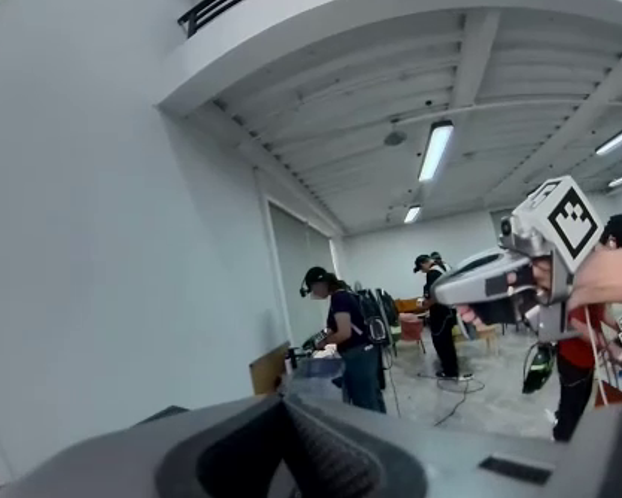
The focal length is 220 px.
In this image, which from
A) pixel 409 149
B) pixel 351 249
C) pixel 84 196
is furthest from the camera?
pixel 351 249

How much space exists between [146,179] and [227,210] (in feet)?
2.04

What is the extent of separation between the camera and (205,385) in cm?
90.8

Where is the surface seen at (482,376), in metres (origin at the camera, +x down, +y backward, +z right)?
(1.422, -2.114, 2.105)

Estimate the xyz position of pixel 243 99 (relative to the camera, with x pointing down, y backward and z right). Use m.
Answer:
(-1.108, -1.479, -0.455)

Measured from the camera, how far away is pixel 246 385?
3.954 ft

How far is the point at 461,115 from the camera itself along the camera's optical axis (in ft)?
5.91

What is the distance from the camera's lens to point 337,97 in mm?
1656

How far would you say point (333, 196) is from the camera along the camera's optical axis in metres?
3.60

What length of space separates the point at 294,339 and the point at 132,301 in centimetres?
179.7

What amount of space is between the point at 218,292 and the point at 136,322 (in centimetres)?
53.5

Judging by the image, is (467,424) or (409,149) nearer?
(467,424)

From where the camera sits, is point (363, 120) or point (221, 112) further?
point (363, 120)

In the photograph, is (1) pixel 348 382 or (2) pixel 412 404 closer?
(1) pixel 348 382

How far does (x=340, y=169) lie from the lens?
282.8 cm

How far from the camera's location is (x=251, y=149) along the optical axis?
1.86 meters

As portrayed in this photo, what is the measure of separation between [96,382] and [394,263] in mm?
4549

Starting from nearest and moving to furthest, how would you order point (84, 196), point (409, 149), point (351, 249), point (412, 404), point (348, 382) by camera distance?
point (84, 196) < point (348, 382) < point (412, 404) < point (409, 149) < point (351, 249)

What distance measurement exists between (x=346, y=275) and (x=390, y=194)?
1.67 m

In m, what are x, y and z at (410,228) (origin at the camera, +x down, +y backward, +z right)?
(-0.436, -4.460, 2.012)

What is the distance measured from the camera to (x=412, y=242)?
439.2 cm

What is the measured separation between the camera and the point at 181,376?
80.2 centimetres

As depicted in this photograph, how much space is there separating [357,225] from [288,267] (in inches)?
94.12
